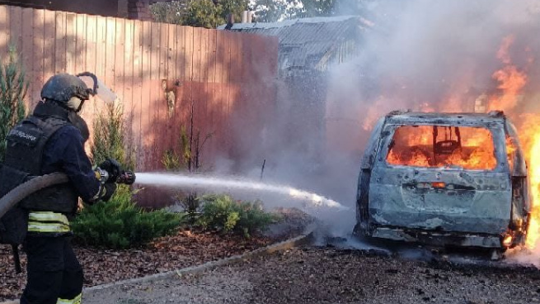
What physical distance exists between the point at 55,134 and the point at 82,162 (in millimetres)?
256

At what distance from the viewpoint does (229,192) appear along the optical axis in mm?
10240

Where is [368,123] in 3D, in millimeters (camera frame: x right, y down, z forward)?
(2401, -693, 16577)

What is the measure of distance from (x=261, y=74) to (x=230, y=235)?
486cm

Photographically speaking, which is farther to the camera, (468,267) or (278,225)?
(278,225)

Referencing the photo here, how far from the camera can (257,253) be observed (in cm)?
777

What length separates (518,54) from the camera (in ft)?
57.0

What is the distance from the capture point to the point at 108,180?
458 cm

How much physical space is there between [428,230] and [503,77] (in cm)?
1054

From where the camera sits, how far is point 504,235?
293 inches

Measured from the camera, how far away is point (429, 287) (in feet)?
22.1

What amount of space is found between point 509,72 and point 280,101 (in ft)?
22.5

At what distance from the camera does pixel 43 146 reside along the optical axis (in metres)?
4.26

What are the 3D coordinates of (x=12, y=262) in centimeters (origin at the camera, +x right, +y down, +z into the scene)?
(-271, 116, 689)

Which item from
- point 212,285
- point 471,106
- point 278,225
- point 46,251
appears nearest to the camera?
point 46,251

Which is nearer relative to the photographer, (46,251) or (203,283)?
(46,251)

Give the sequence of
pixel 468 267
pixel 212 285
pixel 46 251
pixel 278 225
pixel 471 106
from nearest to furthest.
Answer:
pixel 46 251, pixel 212 285, pixel 468 267, pixel 278 225, pixel 471 106

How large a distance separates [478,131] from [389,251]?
490 cm

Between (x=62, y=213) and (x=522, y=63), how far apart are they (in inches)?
605

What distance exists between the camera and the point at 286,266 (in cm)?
734

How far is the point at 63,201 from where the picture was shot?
4.24m

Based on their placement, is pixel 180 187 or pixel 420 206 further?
pixel 180 187

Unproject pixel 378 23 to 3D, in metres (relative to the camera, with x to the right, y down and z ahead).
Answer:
(3.48, -4.14, 21.95)
